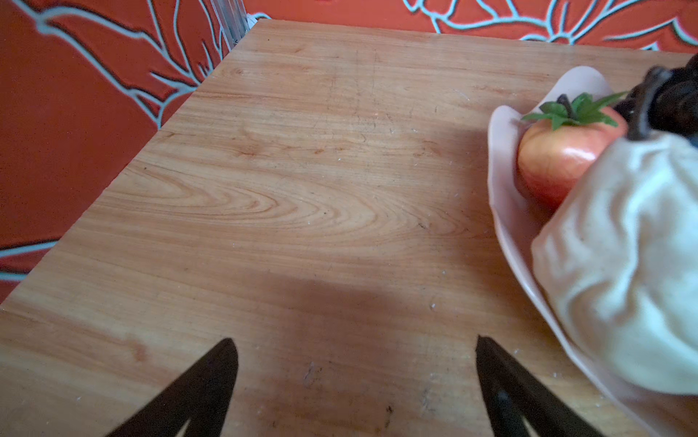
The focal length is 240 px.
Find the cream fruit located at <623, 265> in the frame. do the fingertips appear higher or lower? lower
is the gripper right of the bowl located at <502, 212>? no
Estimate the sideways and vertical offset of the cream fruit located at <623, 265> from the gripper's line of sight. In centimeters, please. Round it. right by 9 cm, then up by 4 cm
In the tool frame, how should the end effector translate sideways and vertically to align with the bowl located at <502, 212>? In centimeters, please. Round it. right by 8 cm, then up by 3 cm
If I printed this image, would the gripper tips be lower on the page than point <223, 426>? no
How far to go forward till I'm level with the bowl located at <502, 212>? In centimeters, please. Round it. around 6 cm
